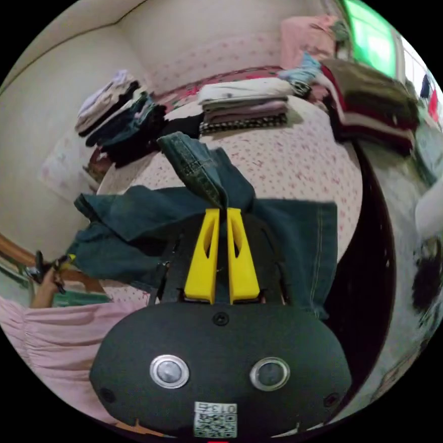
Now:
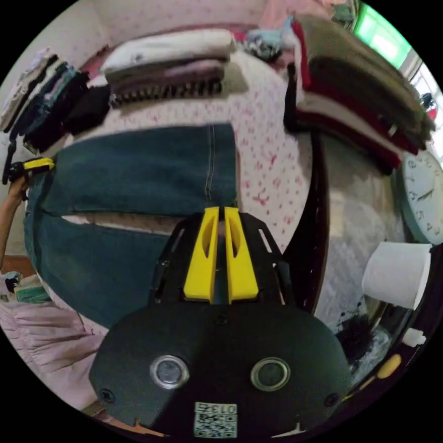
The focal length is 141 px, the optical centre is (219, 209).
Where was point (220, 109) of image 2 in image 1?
[291, 133]
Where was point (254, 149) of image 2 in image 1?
[322, 155]
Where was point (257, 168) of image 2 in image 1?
[328, 164]
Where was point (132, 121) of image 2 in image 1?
[226, 142]
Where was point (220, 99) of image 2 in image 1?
[288, 127]
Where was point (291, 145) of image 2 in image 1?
[342, 150]
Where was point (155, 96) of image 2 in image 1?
[241, 126]
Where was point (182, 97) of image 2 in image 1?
[261, 127]
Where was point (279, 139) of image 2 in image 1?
[334, 148]
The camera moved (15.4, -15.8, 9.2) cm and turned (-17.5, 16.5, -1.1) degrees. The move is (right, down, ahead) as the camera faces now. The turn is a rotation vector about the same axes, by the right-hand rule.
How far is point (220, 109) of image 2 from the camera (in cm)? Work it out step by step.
Match in image 1: (291, 133)
Lens distortion: too large to triangulate
Depth by eye ≈ 31.4 cm
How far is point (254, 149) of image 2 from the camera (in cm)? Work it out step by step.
Match in image 1: (322, 155)
Lens distortion: too large to triangulate
Depth by eye ≈ 28.6 cm
